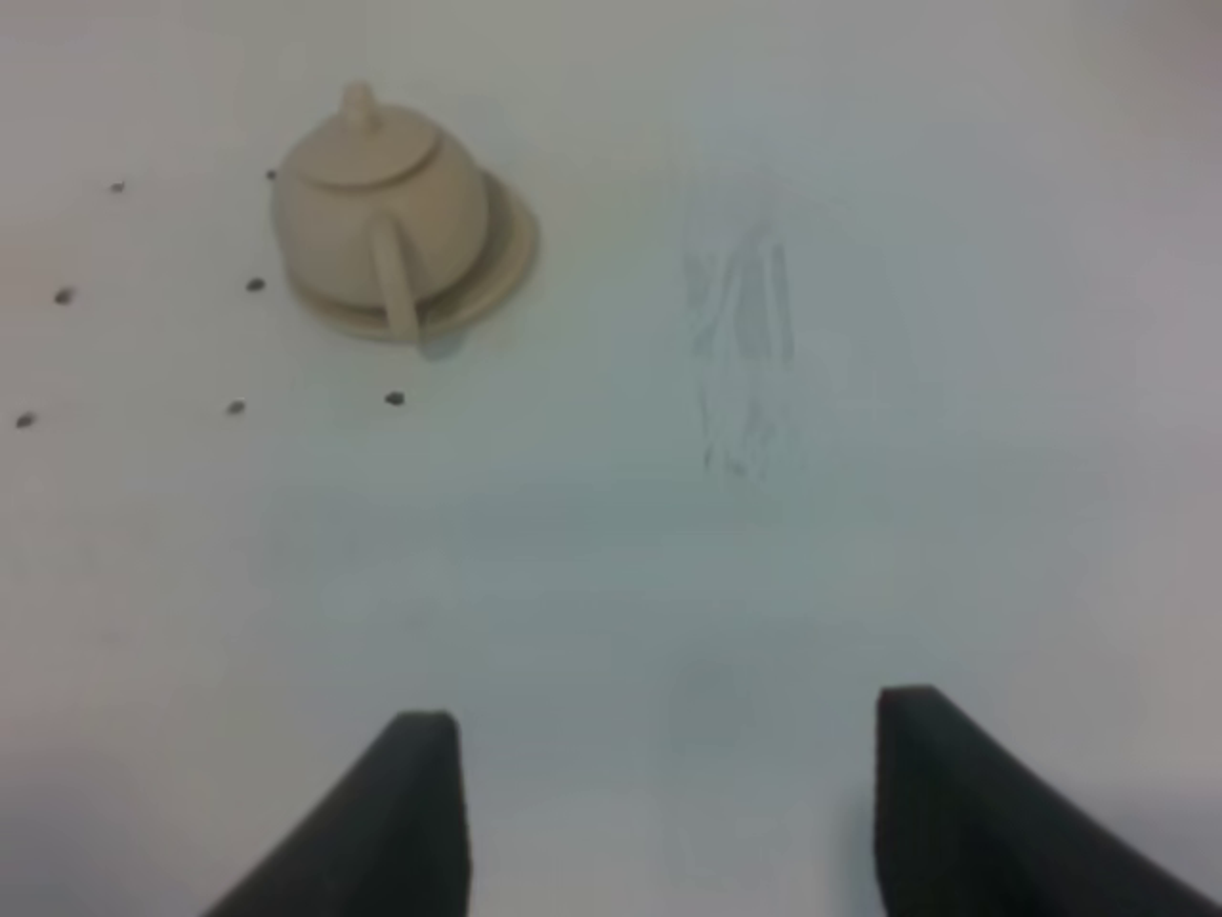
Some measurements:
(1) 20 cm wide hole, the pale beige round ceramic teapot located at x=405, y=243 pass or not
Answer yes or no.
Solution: Yes.
